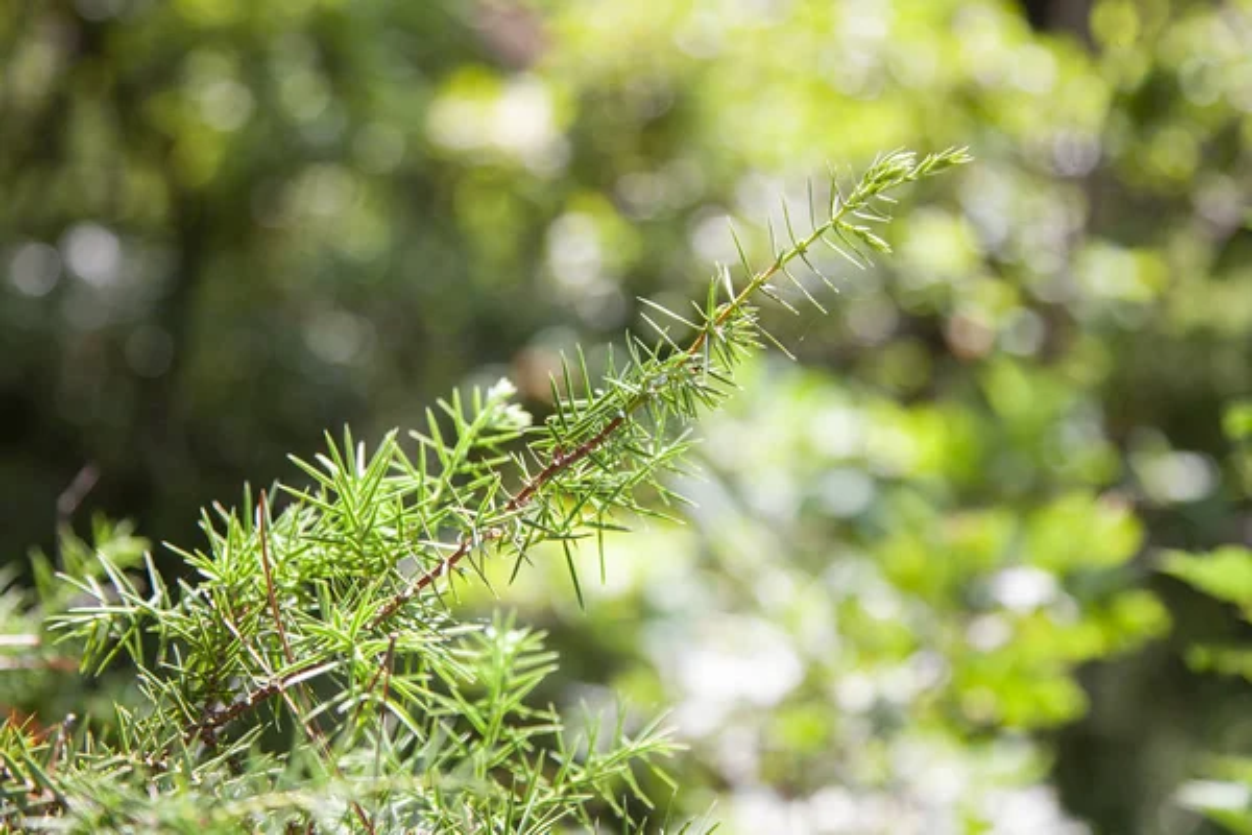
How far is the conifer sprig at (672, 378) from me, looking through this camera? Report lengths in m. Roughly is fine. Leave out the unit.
0.30
